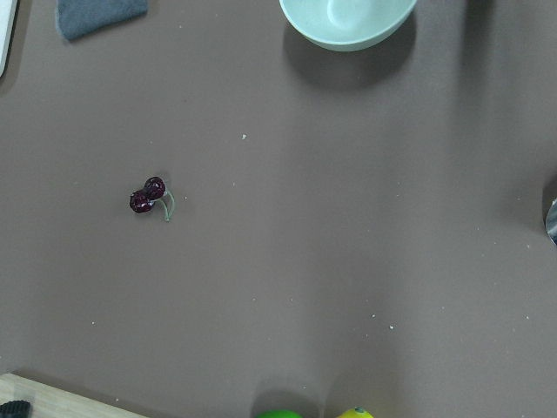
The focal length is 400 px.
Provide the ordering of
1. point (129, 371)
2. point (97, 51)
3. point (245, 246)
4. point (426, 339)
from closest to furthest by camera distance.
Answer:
1. point (426, 339)
2. point (245, 246)
3. point (129, 371)
4. point (97, 51)

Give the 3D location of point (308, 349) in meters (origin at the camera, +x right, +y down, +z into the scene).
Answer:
(0.029, 0.142, 0.404)

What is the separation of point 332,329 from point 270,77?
0.270 metres

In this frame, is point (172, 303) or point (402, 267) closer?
point (402, 267)

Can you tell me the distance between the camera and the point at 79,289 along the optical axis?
482 mm

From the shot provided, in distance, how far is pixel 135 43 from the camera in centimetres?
48.3

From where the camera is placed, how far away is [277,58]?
1.420 feet

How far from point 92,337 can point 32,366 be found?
97 mm

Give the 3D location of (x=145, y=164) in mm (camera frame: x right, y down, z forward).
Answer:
(-156, -51, 468)

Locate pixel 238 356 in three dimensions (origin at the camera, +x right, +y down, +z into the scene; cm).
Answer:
(-4.4, 15.6, 42.3)

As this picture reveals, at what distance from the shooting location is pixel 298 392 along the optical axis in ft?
1.323

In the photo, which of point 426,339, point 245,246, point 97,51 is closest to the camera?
point 426,339

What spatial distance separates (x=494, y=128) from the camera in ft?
1.217

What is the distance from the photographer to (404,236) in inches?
15.20

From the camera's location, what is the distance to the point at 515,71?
14.54 inches

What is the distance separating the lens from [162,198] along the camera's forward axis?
0.459 m

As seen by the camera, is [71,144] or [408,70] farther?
[71,144]

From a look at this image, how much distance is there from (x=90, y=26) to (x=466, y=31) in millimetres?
427

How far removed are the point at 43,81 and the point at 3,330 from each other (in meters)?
0.323

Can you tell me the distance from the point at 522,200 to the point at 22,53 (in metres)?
0.617

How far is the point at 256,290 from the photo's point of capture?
1.386 feet

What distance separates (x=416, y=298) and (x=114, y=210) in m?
0.348

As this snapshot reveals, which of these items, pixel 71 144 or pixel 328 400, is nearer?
pixel 328 400
